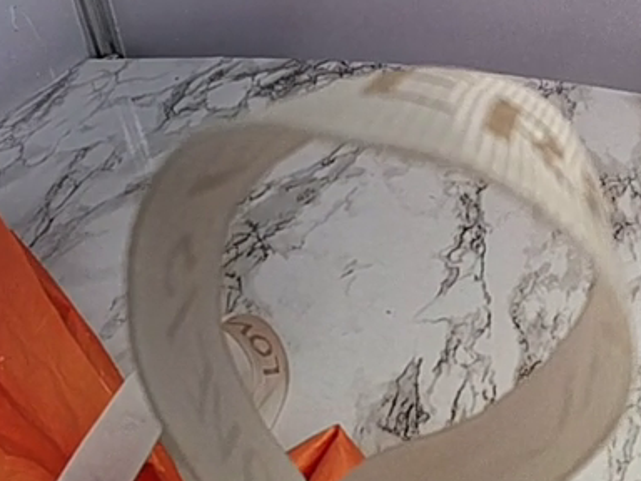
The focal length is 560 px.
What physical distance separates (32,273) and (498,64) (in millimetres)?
455

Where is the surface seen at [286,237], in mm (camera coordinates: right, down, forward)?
(-19, -1, 319)

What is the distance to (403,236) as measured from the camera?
306 millimetres

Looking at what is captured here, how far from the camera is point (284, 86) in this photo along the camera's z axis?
0.472 metres

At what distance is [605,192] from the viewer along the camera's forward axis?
0.313 m

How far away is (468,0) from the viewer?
0.480 meters

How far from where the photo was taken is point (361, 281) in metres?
0.286

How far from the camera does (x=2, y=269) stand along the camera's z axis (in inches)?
8.00

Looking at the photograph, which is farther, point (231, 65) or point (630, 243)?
point (231, 65)

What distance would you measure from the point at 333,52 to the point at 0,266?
44.7cm

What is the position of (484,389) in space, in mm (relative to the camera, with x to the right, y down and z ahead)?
(70, 63, 226)

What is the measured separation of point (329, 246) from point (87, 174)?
215 mm

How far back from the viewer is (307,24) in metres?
0.564

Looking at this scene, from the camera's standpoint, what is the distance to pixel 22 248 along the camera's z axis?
0.205m

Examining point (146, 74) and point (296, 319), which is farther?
point (146, 74)

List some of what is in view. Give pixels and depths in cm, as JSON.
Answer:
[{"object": "cream ribbon", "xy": [202, 383], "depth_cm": 8.1}]

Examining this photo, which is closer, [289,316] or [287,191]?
[289,316]

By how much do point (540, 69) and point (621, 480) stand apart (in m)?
0.410
